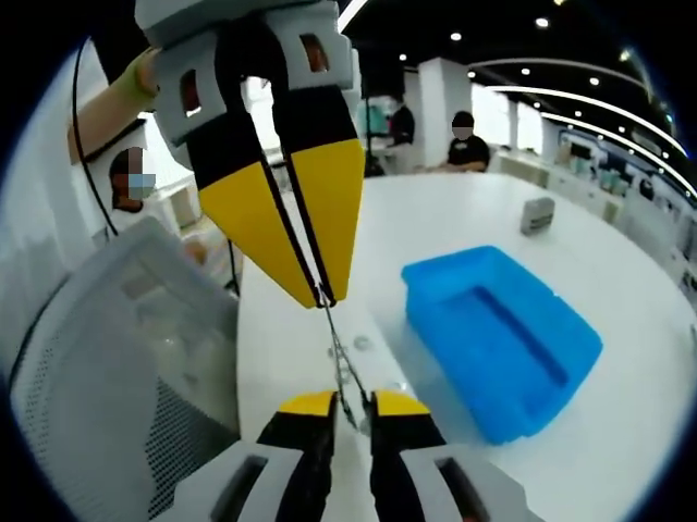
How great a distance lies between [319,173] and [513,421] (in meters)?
0.152

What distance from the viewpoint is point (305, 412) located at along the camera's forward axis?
0.075 m

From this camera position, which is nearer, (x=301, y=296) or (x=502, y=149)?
(x=301, y=296)

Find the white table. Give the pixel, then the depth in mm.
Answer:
[278, 348], 201 mm

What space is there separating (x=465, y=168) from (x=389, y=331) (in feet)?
6.771

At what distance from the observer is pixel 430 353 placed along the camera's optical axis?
184 millimetres

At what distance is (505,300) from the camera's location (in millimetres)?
205

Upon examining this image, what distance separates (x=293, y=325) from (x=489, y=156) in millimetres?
2350

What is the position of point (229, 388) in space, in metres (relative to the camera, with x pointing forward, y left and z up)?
(0.182, 0.119, -0.108)

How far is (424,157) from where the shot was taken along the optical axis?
12.456 feet

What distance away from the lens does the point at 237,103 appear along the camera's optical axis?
1.99 inches

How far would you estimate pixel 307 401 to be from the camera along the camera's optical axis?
0.083 meters

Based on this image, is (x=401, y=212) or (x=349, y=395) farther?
(x=401, y=212)

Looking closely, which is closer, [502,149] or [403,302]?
[403,302]

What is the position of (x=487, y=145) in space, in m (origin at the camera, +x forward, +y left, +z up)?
(1.663, -1.300, 1.267)

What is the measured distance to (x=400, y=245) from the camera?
1.124 feet

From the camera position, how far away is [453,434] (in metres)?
0.123

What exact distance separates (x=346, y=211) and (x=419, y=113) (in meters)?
4.624
